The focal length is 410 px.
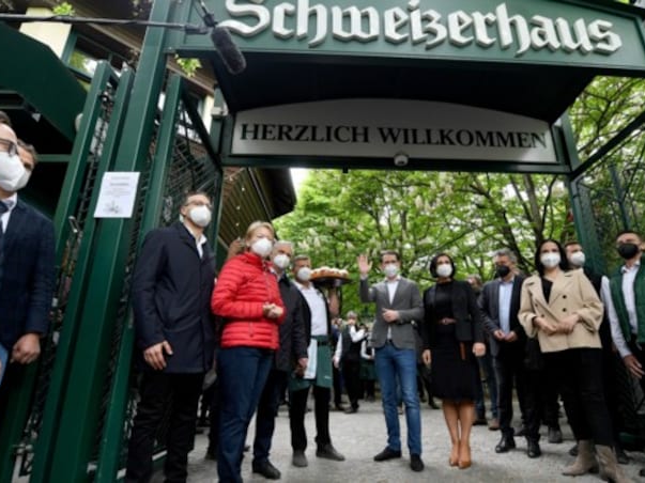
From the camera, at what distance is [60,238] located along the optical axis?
3.10 m

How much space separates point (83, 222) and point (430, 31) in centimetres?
347

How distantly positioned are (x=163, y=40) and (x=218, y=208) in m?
2.24

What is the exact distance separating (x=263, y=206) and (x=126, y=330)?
12.4 meters

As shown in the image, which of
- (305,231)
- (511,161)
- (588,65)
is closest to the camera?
(588,65)

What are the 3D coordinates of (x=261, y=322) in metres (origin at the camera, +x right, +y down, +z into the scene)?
(-0.49, 0.66, 3.40)

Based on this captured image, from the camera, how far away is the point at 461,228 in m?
12.5

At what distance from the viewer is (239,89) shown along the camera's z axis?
16.4 feet

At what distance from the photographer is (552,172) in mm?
5188

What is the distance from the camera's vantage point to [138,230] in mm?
3715

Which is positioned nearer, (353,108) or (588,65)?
(588,65)

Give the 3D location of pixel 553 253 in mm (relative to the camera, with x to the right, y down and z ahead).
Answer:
(2395, 128, 4074)

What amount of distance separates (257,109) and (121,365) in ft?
11.4

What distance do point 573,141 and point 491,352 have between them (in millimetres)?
3366

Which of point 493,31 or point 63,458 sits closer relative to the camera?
point 63,458

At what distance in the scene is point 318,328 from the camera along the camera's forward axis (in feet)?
16.8

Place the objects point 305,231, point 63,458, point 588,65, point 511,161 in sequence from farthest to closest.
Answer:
point 305,231 → point 511,161 → point 588,65 → point 63,458

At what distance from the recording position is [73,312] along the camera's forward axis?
298 centimetres

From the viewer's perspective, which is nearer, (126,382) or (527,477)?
(126,382)

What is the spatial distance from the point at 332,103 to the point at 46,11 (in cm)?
735

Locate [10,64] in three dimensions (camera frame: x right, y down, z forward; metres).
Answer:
(-2.58, -1.47, 3.58)

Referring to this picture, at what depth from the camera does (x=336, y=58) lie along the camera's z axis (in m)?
3.67

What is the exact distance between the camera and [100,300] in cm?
298
